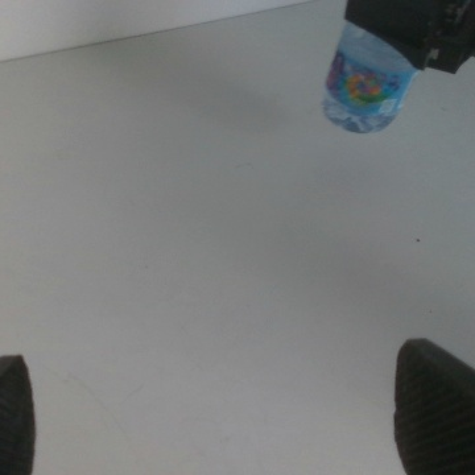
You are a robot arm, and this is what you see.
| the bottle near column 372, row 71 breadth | 0.058 m. |
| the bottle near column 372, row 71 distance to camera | 0.422 m. |
